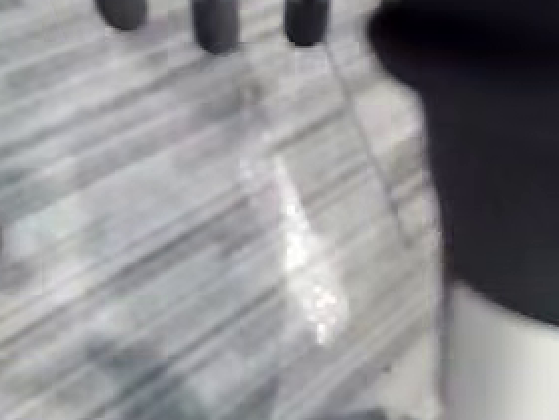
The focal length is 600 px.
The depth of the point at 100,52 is 55.8 cm.
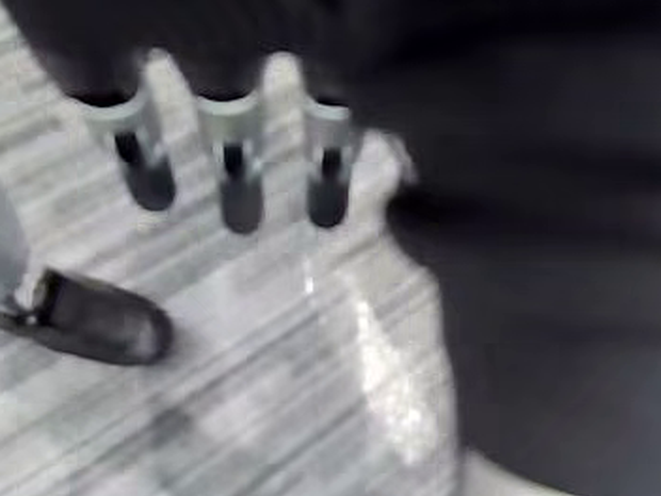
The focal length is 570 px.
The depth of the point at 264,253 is 56.3 cm.
